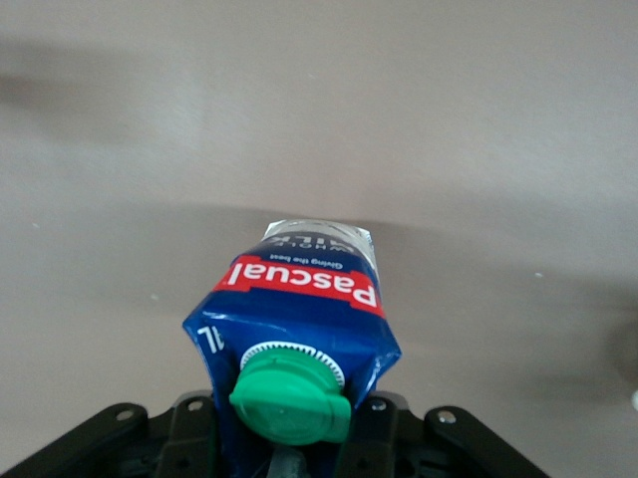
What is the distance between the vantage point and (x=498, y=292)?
335mm

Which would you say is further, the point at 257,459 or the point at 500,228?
the point at 500,228

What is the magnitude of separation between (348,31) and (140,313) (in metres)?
0.302

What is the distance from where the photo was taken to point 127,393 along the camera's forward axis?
372 millimetres

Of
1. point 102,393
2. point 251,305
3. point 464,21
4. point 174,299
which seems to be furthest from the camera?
point 102,393

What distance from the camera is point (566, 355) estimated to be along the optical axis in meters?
0.344

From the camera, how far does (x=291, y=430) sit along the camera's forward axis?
0.378ft

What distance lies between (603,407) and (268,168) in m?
0.373

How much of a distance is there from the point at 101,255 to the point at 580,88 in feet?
1.393

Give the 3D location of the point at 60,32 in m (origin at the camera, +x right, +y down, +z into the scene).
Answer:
(-0.210, -0.170, 0.308)

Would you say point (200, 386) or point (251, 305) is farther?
point (200, 386)

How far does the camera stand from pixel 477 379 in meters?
0.352

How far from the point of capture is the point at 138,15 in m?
0.303

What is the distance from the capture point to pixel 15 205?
0.339m

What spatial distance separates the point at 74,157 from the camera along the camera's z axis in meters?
0.328

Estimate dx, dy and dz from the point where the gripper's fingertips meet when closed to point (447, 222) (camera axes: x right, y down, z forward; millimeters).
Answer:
(116, -80, 161)

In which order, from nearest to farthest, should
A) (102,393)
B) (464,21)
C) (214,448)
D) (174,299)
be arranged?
1. (214,448)
2. (464,21)
3. (174,299)
4. (102,393)

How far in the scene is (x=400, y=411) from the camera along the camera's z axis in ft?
0.394

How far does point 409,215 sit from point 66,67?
1.009ft

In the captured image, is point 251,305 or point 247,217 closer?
point 251,305

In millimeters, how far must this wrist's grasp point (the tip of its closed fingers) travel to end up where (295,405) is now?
55

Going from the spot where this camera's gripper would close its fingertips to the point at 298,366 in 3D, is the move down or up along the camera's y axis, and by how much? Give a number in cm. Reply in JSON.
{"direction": "up", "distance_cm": 2.7}

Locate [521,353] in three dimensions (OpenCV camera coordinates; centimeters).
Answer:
(18.0, 9.9, 34.5)

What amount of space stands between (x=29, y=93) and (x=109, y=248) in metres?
0.142

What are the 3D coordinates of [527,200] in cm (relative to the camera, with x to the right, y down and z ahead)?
(17.1, -3.5, 31.8)

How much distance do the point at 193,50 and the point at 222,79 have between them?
0.103 feet

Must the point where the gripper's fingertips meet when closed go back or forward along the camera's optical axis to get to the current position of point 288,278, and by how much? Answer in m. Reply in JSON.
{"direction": "back", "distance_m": 0.029}
